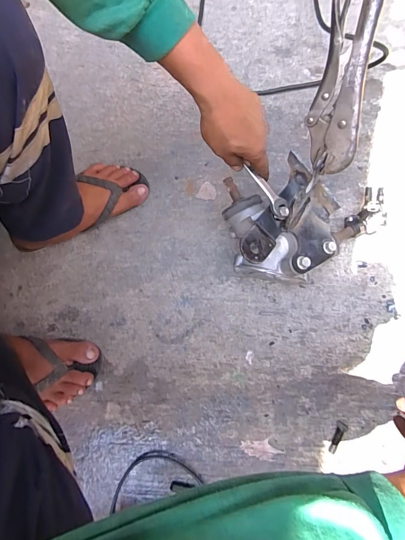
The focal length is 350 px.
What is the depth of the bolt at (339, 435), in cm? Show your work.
Edges: (343, 422), (332, 453)
True span ≈ 4.9 cm
Span in pixels = √((343 − 332)² + (453 − 422)²) = 33 px
Distance from the camera = focal length × true span / span in pixels = 350 × 4.9 / 33 = 52.0 cm
